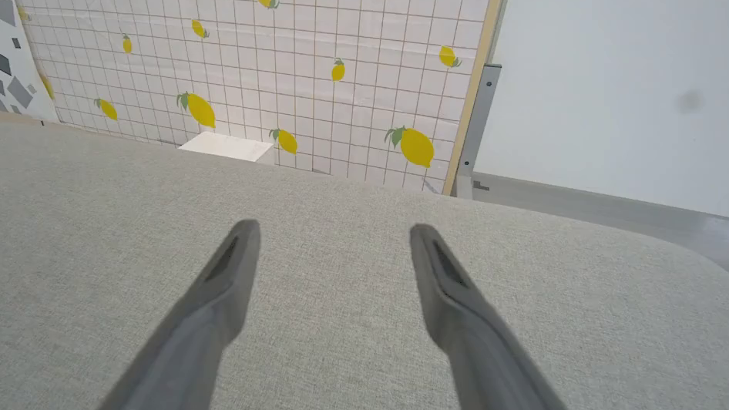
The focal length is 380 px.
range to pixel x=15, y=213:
32 cm
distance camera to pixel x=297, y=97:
92 cm
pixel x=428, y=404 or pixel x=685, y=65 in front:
pixel x=428, y=404
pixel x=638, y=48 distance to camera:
87 cm
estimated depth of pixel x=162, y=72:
96 cm
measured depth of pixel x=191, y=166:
43 cm
